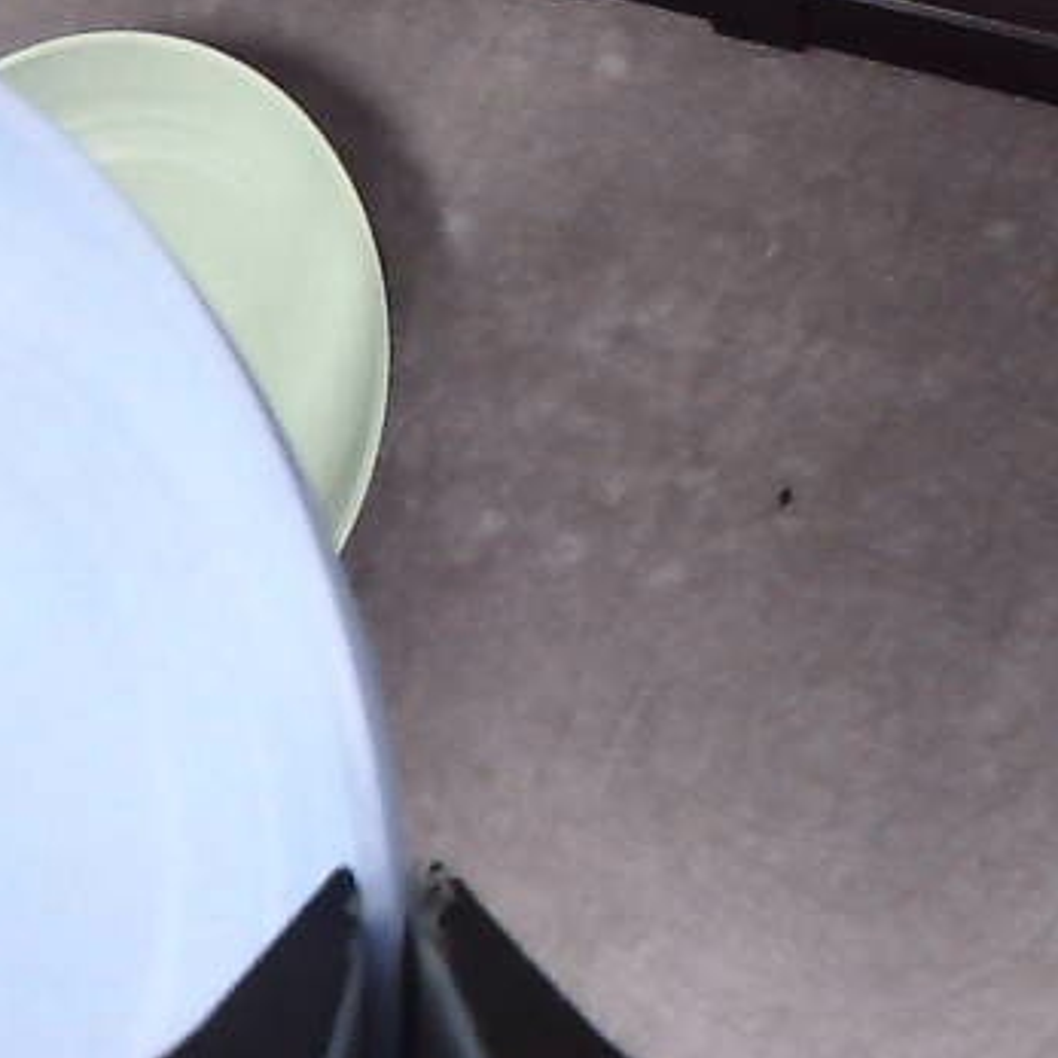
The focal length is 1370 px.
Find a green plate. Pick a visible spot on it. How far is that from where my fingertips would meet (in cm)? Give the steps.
Where the fingertips would meet: pixel (416, 971), depth ≈ 12.3 cm
Green plate: pixel (214, 157), depth ≈ 39.3 cm
Forward = object depth − fingertip depth = 39.3 − 12.3 = 27.0 cm
Right of the fingertips ≈ -5.5 cm
Down from the fingertips ≈ -16.8 cm
Total distance = √(forward² + right² + down²) = √(27.0² + (-5.5)² + (-16.8)²) = 32.3 cm
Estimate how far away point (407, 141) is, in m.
0.384
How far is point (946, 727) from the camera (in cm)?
32.4
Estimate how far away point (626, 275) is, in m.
0.358
